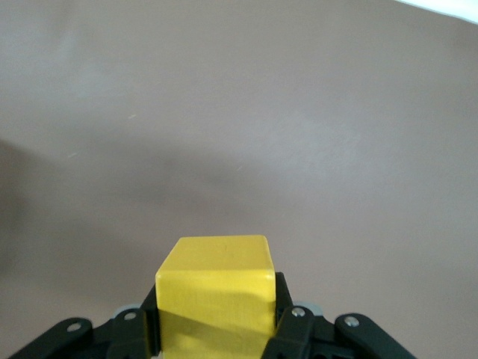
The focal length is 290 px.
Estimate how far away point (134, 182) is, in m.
0.526
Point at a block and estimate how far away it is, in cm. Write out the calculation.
Location: (216, 280)
Edges: (157, 297), (275, 297)
Span in pixels = 275 - 157 = 118 px
Real span ≈ 5.1 cm
Distance = focal length * real span / span in pixels = 290 * 5.1 / 118 = 12.5 cm
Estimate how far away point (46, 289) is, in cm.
55.3
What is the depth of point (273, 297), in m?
0.119
